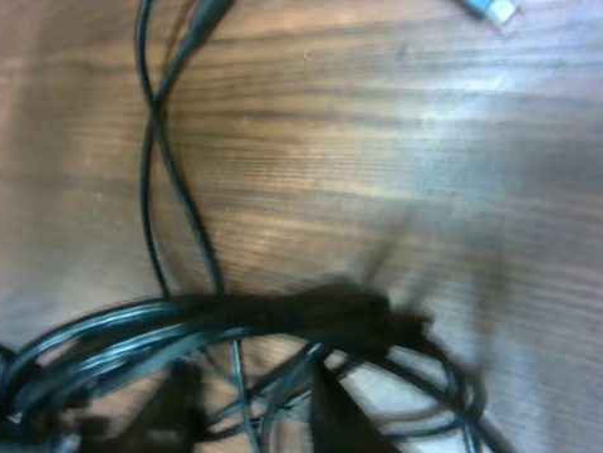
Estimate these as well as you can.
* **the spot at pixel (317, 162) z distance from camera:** 16.9 centimeters.
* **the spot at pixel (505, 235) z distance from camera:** 14.4 centimeters.
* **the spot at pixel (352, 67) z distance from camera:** 15.6 centimeters.
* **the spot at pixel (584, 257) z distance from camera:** 13.5 centimeters.
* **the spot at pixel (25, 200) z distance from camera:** 26.9 centimeters.
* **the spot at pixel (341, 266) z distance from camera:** 17.2 centimeters.
